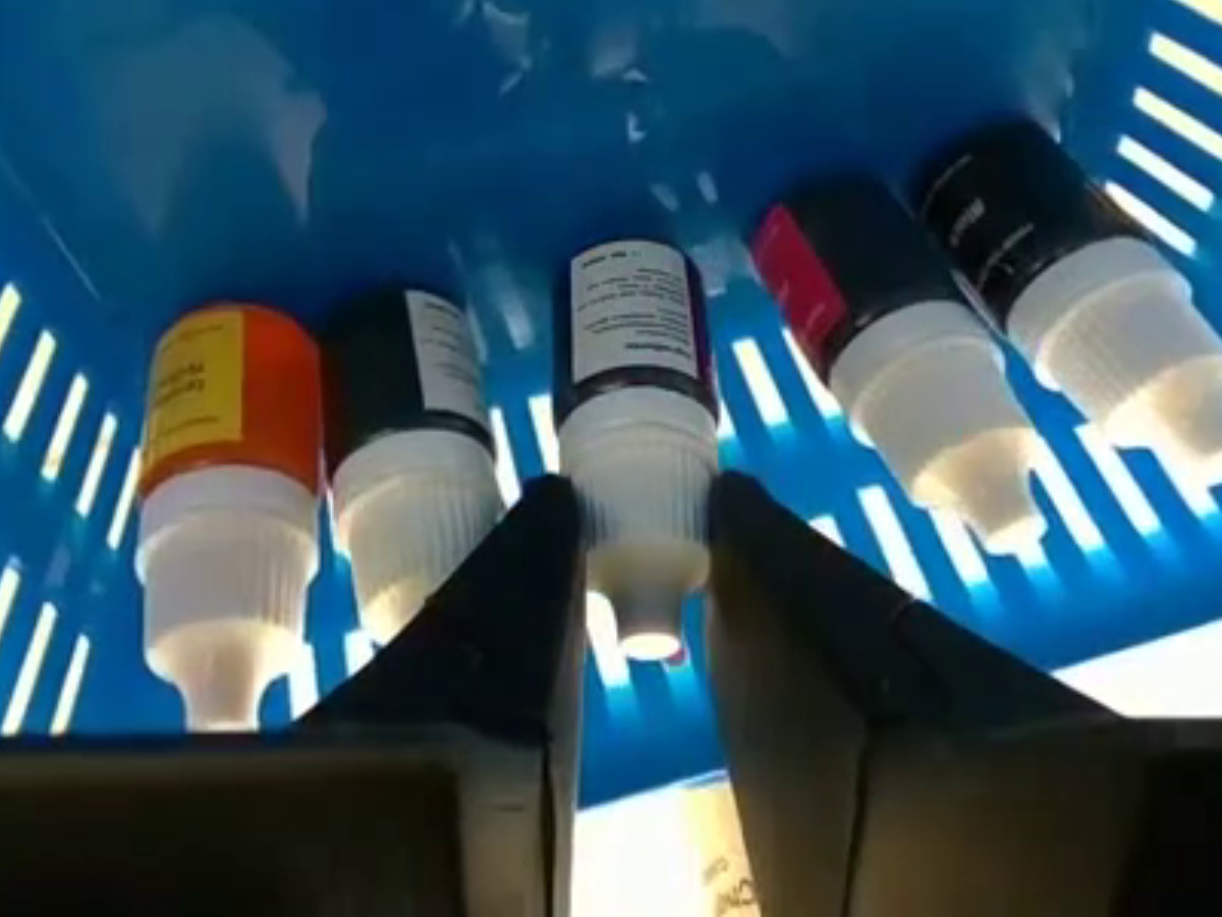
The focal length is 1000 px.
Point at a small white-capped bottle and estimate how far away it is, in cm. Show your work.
Location: (1076, 285)
Edges: (1032, 368), (1156, 253)
Apparent size = sqrt((1156 - 1032)**2 + (368 - 253)**2) = 169 px
Real size ~ 1.7 cm
Depth = focal length * real size / apparent size = 1000 * 1.7 / 169 = 10.1 cm
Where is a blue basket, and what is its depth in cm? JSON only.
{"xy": [53, 74], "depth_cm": 9.2}
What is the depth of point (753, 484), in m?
0.103
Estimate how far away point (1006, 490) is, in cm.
9.9
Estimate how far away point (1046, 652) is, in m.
0.109
